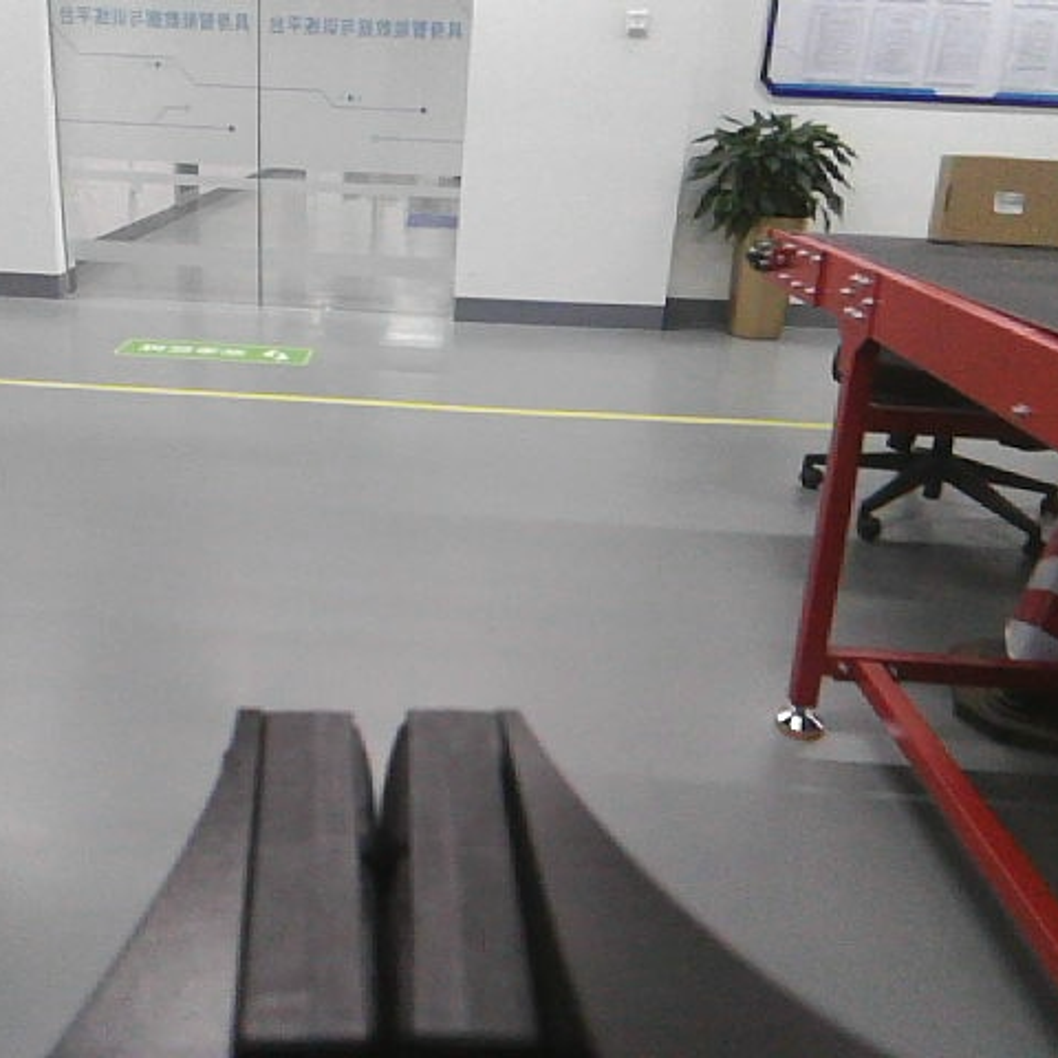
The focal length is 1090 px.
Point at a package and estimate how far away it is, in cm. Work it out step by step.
Position in the image: (992, 199)
Edges: (1004, 242), (1008, 156)
Size in the image = √((1008 - 1004)² + (242 - 156)²) = 86 px
True size ≈ 15.6 cm
Depth = focal length · true size / size in the image = 1090 · 15.6 / 86 = 197.7 cm
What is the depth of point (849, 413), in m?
1.740
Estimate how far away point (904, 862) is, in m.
1.581
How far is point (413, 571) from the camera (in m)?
2.450
